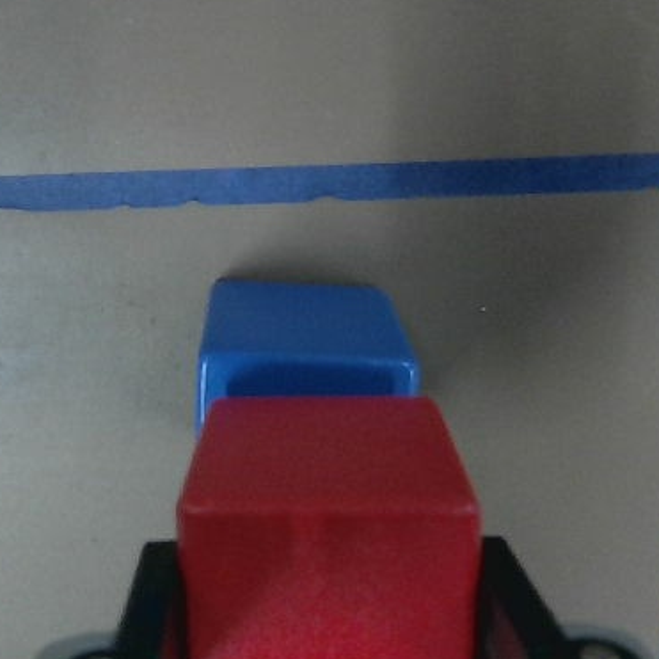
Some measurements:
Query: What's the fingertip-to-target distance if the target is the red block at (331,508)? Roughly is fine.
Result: 3 cm
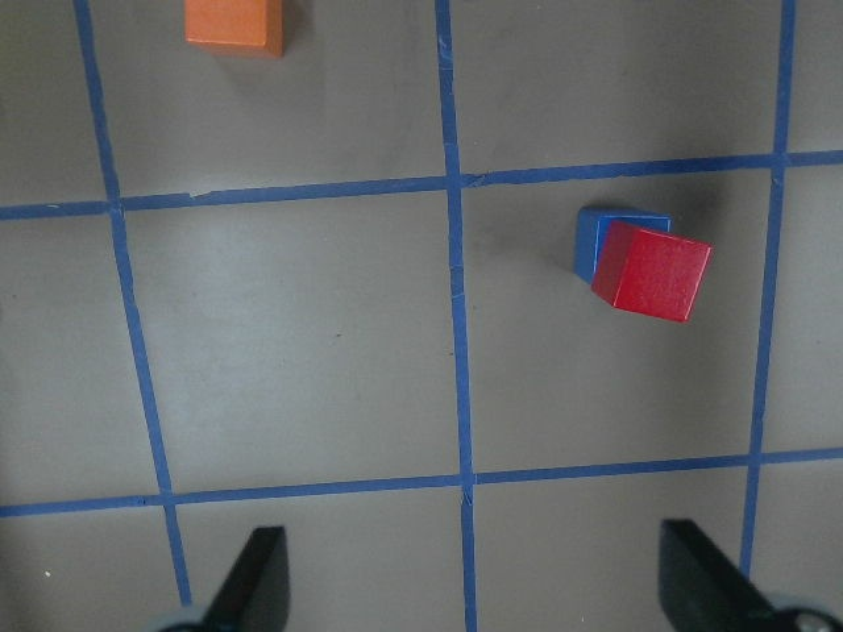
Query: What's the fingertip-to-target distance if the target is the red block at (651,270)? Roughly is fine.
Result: 25 cm
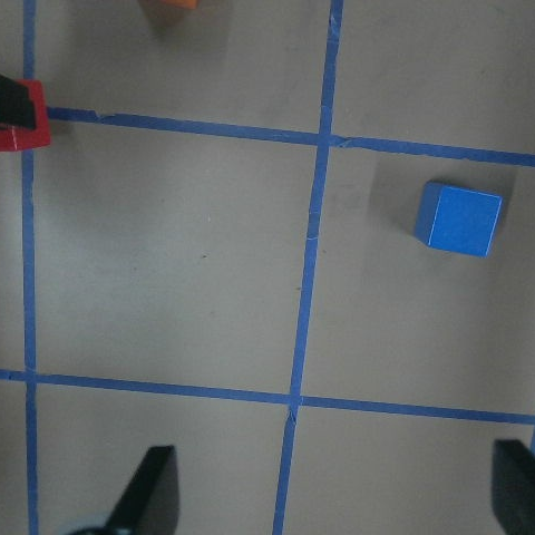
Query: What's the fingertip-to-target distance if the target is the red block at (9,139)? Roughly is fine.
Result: 31 cm
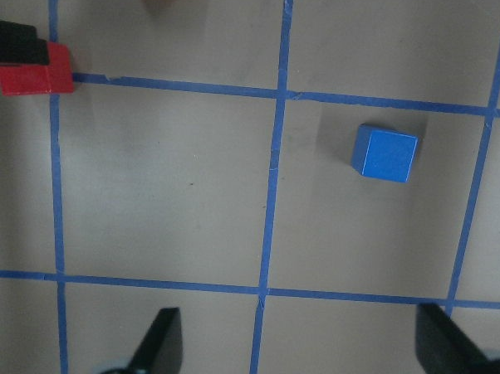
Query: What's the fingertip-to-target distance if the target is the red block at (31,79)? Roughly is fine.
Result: 35 cm
